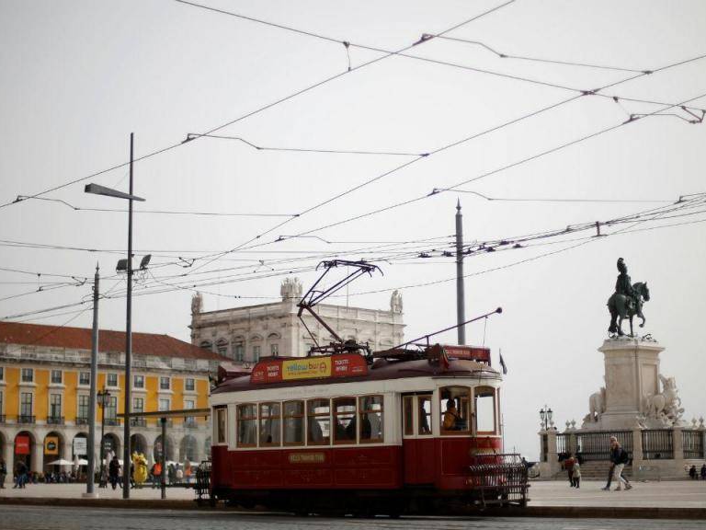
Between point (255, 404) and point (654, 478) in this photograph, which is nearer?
point (255, 404)

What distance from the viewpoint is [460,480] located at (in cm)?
1862

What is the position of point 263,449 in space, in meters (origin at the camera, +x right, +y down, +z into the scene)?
(-1.65, 3.39, 21.35)

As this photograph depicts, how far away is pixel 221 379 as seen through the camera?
76.5 ft

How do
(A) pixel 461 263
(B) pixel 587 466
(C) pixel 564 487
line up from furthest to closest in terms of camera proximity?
(B) pixel 587 466 → (C) pixel 564 487 → (A) pixel 461 263

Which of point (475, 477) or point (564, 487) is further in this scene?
point (564, 487)

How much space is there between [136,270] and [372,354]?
1005 centimetres

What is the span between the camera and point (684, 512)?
17.5 metres

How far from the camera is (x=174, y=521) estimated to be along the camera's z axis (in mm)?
18308

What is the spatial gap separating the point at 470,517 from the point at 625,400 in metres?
21.4

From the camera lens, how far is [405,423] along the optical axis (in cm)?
1915

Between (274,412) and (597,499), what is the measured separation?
663 centimetres

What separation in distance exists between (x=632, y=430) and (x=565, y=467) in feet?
8.30

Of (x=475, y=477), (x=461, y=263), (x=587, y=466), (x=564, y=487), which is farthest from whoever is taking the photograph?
(x=587, y=466)

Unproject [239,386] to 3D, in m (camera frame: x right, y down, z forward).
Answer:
(-2.17, 2.33, 22.16)

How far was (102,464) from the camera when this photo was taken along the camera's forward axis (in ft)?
208

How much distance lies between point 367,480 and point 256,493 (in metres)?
3.06

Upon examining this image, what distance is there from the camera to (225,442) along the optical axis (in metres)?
22.4

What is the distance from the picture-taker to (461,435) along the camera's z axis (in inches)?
743

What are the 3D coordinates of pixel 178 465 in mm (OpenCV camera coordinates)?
(-11778, 13520, 78355)

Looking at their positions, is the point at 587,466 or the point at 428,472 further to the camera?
the point at 587,466

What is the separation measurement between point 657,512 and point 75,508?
14.2m

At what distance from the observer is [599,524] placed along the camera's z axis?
15845 millimetres
